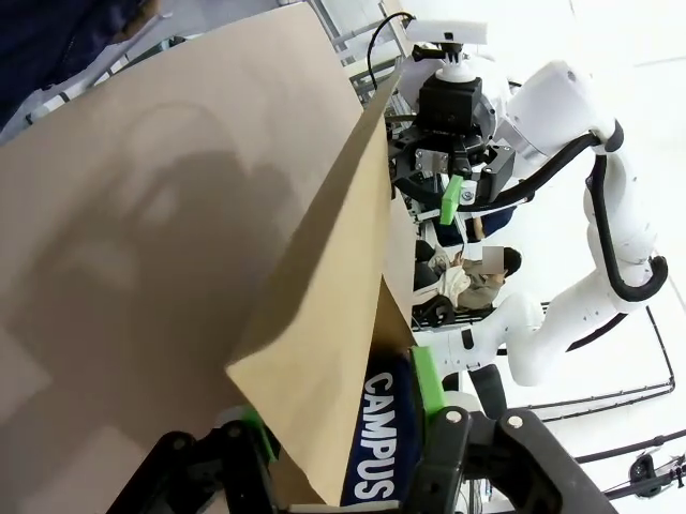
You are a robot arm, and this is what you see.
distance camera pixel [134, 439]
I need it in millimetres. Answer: Close to 186 millimetres.
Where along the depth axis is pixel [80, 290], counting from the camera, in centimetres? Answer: 17.9 centimetres.
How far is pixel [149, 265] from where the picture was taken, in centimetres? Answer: Roughly 22.9 centimetres from the viewpoint.
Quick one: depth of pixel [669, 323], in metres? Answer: I'd say 2.284 metres.
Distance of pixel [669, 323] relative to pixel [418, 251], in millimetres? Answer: Approximately 2192 millimetres.
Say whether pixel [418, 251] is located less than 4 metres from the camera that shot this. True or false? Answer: true
